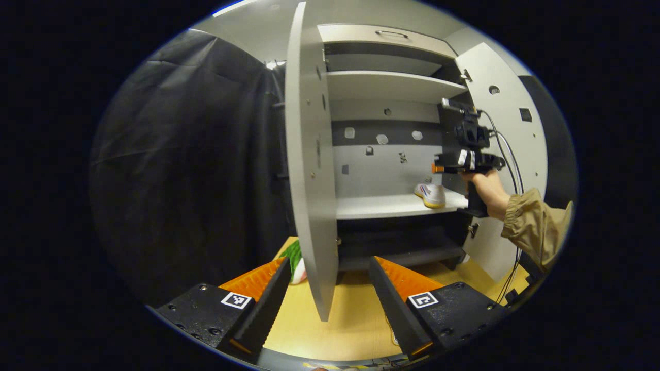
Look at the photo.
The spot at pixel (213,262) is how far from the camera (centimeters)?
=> The camera is 45.9cm from the spot at pixel (213,262).
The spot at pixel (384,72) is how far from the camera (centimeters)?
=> The camera is 30.5cm from the spot at pixel (384,72).
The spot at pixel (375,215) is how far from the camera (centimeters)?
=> The camera is 40.5cm from the spot at pixel (375,215).
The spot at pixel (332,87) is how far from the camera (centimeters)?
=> The camera is 39.3cm from the spot at pixel (332,87).
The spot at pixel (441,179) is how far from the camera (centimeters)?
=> The camera is 54.0cm from the spot at pixel (441,179).
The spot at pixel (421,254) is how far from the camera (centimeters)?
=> The camera is 44.8cm from the spot at pixel (421,254).
